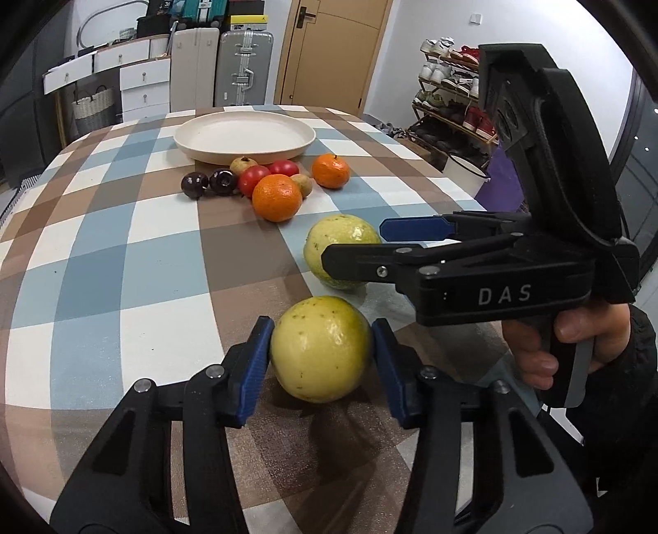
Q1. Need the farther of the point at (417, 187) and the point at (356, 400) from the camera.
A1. the point at (417, 187)

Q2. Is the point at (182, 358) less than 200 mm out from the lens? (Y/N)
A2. Y

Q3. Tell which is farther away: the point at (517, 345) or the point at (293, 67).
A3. the point at (293, 67)

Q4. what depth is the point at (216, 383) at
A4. ~65 mm

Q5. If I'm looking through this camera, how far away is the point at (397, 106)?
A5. ~2041 mm

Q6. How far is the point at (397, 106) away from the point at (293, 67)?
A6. ~1051 mm

